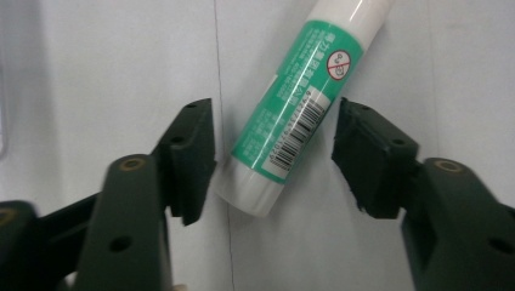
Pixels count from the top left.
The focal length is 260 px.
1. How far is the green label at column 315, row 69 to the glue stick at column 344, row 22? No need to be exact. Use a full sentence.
Taking depth into account, the green label at column 315, row 69 and the glue stick at column 344, row 22 are 2 centimetres apart.
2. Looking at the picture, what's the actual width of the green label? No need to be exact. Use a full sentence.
A grasp on the green label requires a jaw opening of about 2 centimetres.
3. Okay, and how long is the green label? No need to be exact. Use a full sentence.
The estimated length of the green label is 6 centimetres.
